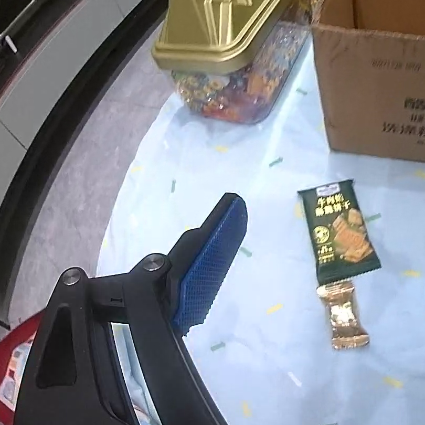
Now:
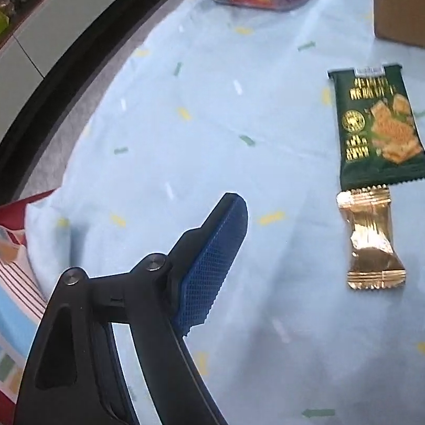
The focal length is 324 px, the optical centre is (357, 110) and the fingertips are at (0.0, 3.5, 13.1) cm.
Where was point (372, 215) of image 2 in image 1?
[342, 299]
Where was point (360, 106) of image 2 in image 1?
[324, 221]
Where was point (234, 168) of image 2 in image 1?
[240, 274]
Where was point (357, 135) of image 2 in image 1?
[324, 245]
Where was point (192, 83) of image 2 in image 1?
[187, 200]
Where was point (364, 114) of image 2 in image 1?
[328, 227]
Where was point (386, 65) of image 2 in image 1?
[340, 181]
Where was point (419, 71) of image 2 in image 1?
[368, 179]
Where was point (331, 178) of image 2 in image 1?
[311, 277]
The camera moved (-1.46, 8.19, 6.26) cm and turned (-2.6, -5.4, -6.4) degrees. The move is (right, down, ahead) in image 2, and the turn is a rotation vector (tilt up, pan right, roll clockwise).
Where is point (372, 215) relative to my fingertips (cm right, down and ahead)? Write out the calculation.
Same point in image 1: (342, 299)
Lens distortion: too large to triangulate
Depth by eye ≈ 16.6 cm
Right of the camera ≈ 0.8 cm
Down from the camera ≈ 5.6 cm
From the fingertips = (right, down, depth) - fingertips = (0.8, 5.6, 16.6) - (0.0, 3.5, 13.1) = (0.8, 2.1, 3.5) cm
Between the fingers? no
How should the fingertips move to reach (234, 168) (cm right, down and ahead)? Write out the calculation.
Same point in image 1: (240, 274)
Lens distortion: too large to triangulate
Depth by eye ≈ 19.1 cm
Right of the camera ≈ -7.7 cm
Down from the camera ≈ 3.6 cm
From the fingertips = (right, down, depth) - fingertips = (-7.7, 3.6, 19.1) - (0.0, 3.5, 13.1) = (-7.7, 0.1, 6.0) cm
Between the fingers? no
